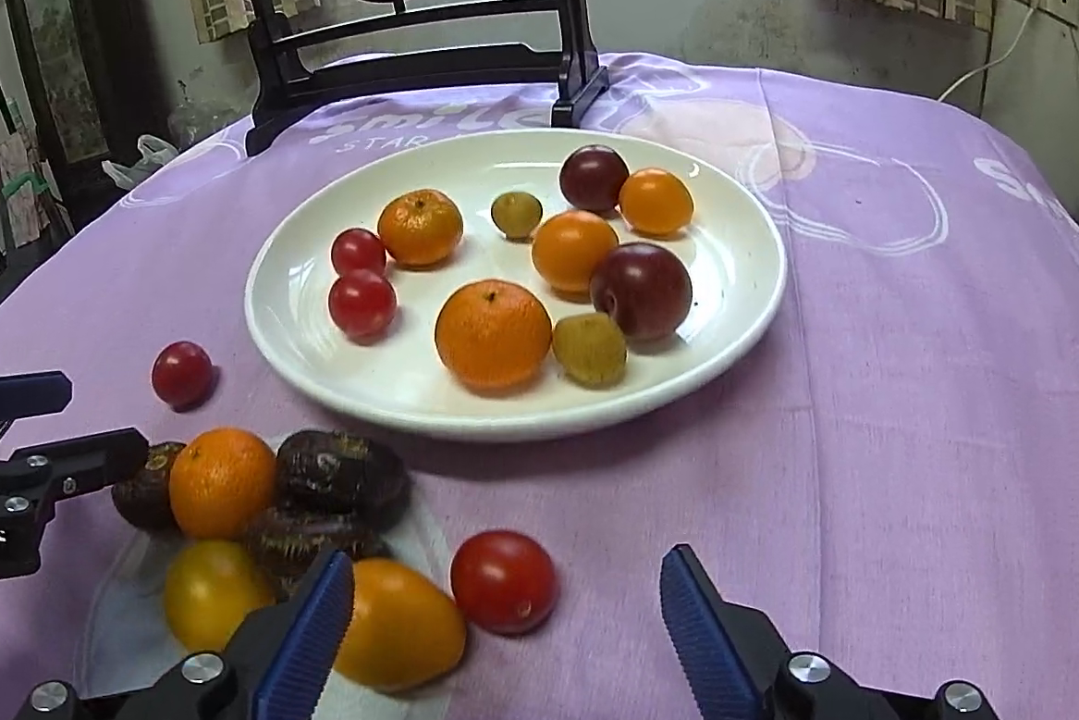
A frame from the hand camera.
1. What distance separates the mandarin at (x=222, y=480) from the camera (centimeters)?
17.3 centimeters
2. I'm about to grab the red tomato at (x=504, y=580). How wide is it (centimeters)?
3.0 centimeters
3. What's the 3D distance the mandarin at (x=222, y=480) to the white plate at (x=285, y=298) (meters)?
0.114 meters
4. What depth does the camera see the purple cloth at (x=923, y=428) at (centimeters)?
18.2 centimeters
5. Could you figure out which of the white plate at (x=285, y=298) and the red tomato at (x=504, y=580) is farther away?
the white plate
